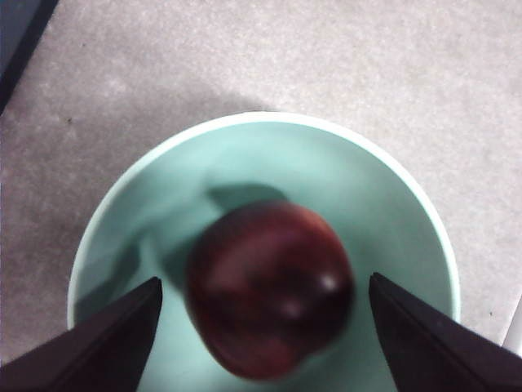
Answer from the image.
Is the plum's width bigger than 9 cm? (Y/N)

N.

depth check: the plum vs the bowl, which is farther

bowl

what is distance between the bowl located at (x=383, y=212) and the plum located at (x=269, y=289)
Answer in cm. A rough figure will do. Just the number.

6

